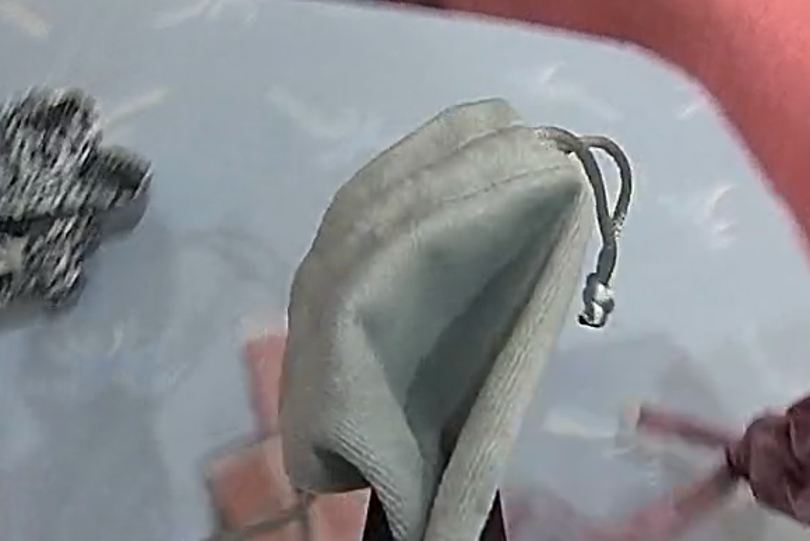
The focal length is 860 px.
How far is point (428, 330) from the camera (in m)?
0.120
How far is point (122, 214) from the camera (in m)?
0.268
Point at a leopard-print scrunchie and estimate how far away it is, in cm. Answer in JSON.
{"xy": [27, 221], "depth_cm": 22.8}
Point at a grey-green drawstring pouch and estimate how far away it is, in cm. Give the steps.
Location: (425, 319)
Opposite edges: (283, 365), (510, 451)
Span in pixels = sqrt((510 - 283)^2 + (451 - 365)^2) = 243 px
Real span: about 3.4 cm
Distance from the camera = focal length * real span / span in pixels = 860 * 3.4 / 243 = 12.0 cm
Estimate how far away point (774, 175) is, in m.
0.473
